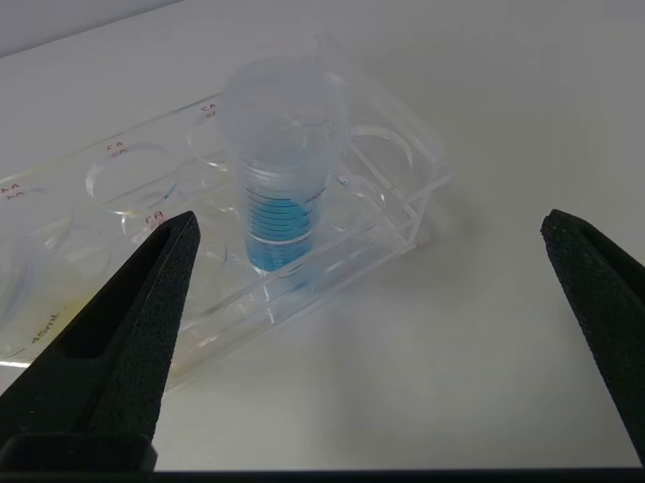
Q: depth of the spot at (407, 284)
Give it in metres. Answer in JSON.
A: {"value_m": 0.214}
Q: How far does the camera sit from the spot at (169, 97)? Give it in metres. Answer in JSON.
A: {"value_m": 0.276}
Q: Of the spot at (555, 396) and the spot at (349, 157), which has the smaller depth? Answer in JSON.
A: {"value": "spot at (555, 396)"}
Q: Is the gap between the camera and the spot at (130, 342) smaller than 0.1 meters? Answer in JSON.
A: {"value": true}
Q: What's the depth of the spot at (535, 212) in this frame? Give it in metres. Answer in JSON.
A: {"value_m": 0.238}
